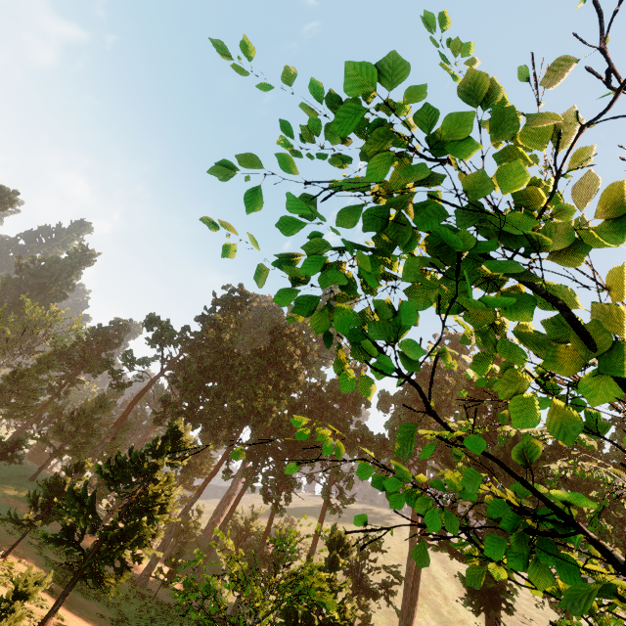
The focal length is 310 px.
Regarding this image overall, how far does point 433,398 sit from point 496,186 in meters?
37.7

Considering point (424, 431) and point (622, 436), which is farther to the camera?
point (622, 436)

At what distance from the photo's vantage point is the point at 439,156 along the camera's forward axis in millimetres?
2166

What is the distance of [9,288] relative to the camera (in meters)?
68.6

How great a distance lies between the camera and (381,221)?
96.0 inches

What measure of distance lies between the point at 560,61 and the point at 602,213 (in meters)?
1.28

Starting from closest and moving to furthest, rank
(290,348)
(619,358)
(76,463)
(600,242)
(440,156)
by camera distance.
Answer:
(440,156) → (619,358) → (600,242) → (76,463) → (290,348)

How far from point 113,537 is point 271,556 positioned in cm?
2277

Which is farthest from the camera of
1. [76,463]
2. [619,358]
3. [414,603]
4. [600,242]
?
[414,603]

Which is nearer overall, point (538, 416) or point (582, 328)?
point (582, 328)

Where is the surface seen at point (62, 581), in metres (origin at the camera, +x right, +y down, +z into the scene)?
(-17.11, 18.31, 21.34)

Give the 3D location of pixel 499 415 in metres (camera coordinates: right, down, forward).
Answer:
(3.43, 1.88, 5.75)

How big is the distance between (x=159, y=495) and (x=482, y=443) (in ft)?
49.1

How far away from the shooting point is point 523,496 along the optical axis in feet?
9.91

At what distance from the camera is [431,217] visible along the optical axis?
2.37m

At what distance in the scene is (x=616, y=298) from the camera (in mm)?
2512

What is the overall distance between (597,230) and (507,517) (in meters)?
2.73

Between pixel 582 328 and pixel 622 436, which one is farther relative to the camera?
pixel 622 436

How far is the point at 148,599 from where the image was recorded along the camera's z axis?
79.9 feet

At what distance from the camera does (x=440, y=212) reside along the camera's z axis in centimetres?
236

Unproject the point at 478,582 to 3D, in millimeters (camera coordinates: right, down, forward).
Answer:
(2268, 3686, 4281)

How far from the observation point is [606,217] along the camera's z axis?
2.46 metres

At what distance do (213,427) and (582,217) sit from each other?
39930 mm
